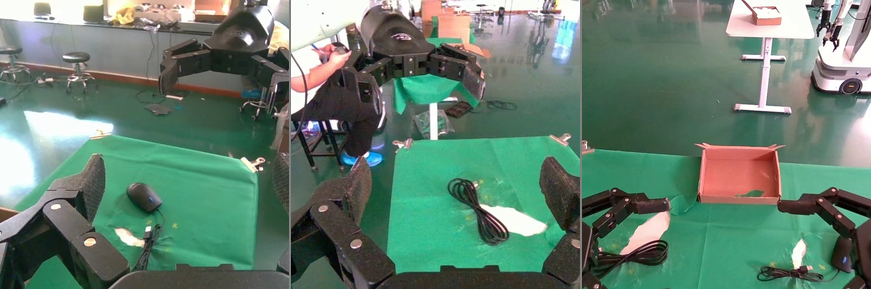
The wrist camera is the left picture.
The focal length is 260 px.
Input: I'm trying to figure out if the spot at pixel <150, 154> or the mouse at <144, 196> is closer to the camera. Which?
(A) the mouse at <144, 196>
(B) the spot at pixel <150, 154>
Output: (A) the mouse at <144, 196>
Input: How much further from the camera does the spot at pixel <66, 93> appear to be than the spot at pixel <136, 165>?
(A) 77.3 cm
(B) 151.9 cm
(C) 298.4 cm
(D) 586.3 cm
Output: (C) 298.4 cm
Input: Which one is deeper in the image, the spot at pixel <70, 147> or the spot at pixel <108, 151>?
(A) the spot at pixel <108, 151>
(B) the spot at pixel <70, 147>
Output: (B) the spot at pixel <70, 147>
Input: Less than 80 cm from the camera: is that where the spot at pixel <151, 266> is?
(A) Yes
(B) No
Output: (A) Yes
Input: what depth is the spot at pixel <213, 245> at
(A) 85.5 cm
(B) 57.0 cm
Output: (B) 57.0 cm
Input: What's the as-the-crow-flies distance from the mouse at <144, 196> to the spot at pixel <136, 165>?
(A) 16.6 cm
(B) 8.5 cm
Output: (A) 16.6 cm
